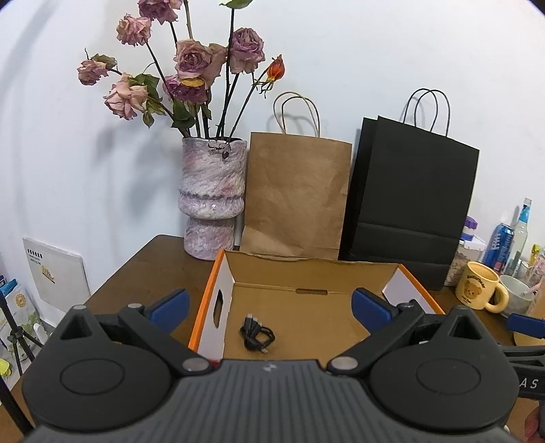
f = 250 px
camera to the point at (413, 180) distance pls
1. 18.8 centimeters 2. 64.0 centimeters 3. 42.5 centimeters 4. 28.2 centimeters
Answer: 3. 42.5 centimeters
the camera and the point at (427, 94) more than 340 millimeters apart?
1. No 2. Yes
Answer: 2. Yes
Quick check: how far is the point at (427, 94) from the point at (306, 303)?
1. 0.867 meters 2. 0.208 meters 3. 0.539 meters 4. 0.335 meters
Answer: 3. 0.539 meters
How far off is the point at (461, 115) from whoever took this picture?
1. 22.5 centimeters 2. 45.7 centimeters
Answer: 2. 45.7 centimeters
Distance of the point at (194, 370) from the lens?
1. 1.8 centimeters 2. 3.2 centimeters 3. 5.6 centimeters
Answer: 3. 5.6 centimeters
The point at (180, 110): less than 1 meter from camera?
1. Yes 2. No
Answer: 1. Yes
